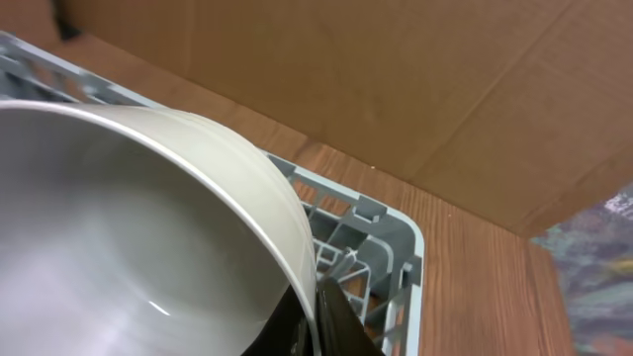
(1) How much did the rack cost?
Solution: Can't tell from a photo.
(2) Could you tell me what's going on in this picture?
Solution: A smooth white bowl is seen very close up in front of a grey plastic rack on a brown wooden surface, with a brown panel behind and black gripper tips at the bottom edge.
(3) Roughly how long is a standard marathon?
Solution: About 42 kilometres.
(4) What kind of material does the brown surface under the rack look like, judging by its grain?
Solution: Wood
(5) does the camera sit more than 7 cm from the pale bowl at (130, 227)
Write 1 for yes and 0 for no.
Solution: 1
